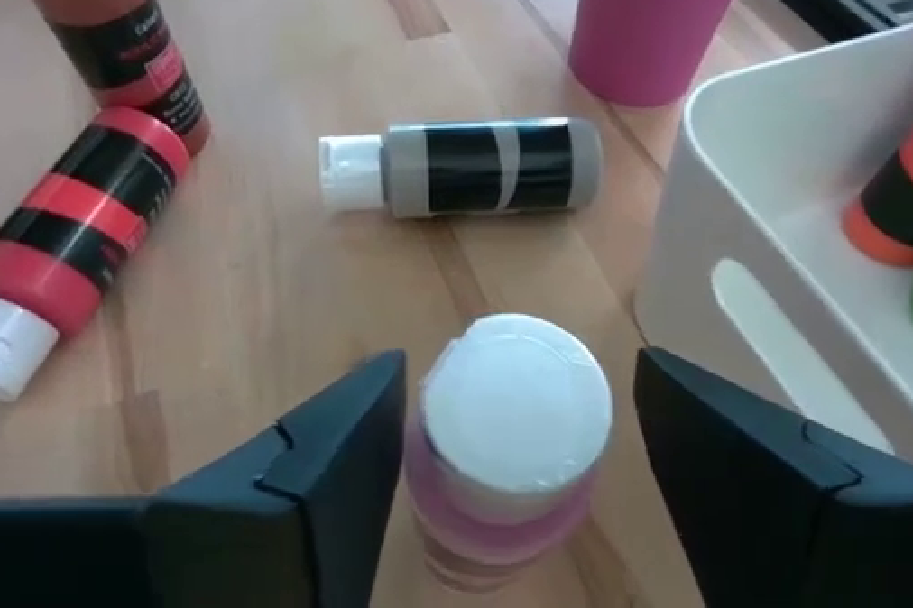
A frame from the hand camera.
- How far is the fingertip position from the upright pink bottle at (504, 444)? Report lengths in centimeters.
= 2.8
